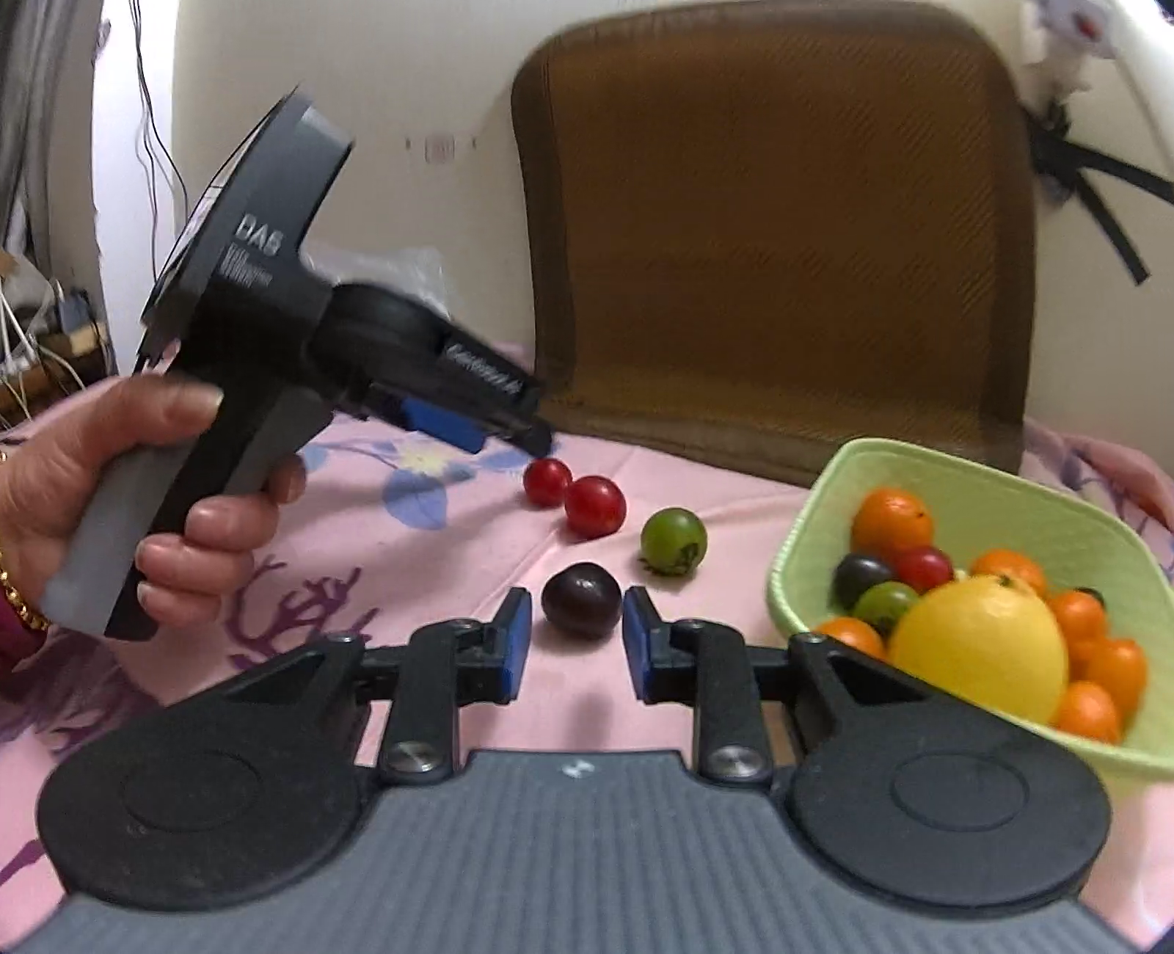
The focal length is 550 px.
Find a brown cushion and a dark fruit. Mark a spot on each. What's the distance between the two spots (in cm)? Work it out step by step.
Brown cushion: at (780, 213), depth ~ 32.2 cm
Dark fruit: at (580, 597), depth ~ 19.3 cm
Gap across the image ~ 25.8 cm
Depth gap = 32.2 - 19.3 = 12.9 cm
Distance = sqrt(gap across the image**2 + depth gap**2) = sqrt(25.8**2 + 12.9**2) = 28.8 cm
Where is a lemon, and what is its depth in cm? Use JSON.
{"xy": [984, 641], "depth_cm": 11.5}
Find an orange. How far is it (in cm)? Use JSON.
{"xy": [894, 521], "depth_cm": 21.3}
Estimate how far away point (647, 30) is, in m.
0.30
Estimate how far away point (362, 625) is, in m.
0.20
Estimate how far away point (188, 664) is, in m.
0.17
